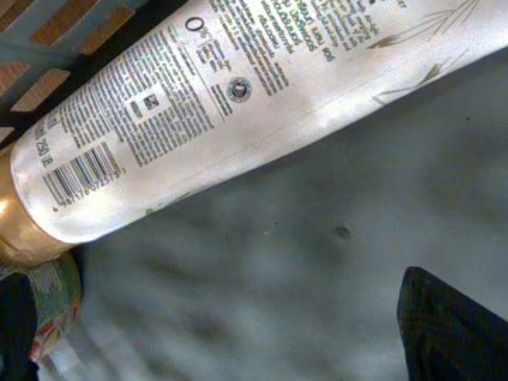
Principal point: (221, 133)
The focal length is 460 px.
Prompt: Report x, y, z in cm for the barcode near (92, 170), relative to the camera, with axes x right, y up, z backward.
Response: (-4.3, -1.2, -15.2)

